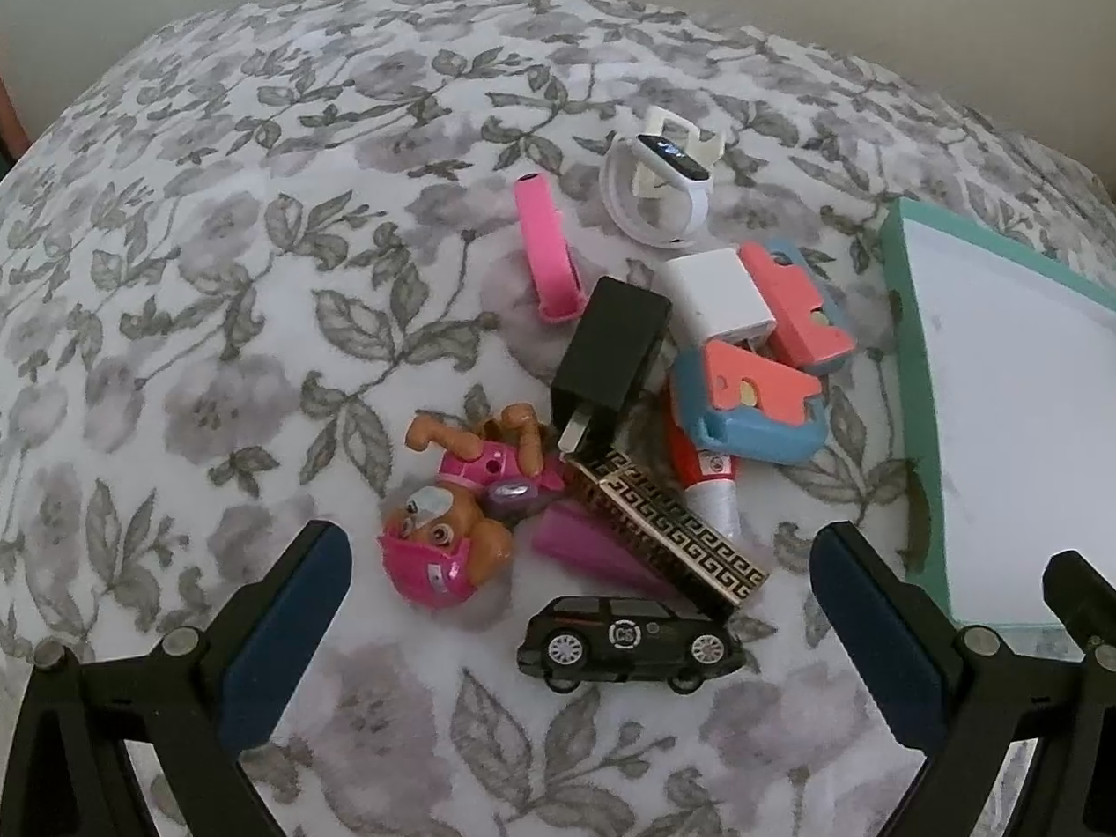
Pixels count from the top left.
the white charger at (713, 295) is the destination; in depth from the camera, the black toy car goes farther
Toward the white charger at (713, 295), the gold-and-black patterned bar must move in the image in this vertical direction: up.
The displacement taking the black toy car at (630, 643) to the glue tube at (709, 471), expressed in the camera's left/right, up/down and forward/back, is 3.3 centimetres to the right, 4.6 centimetres up and 4.3 centimetres forward.
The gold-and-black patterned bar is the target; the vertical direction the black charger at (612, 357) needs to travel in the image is down.
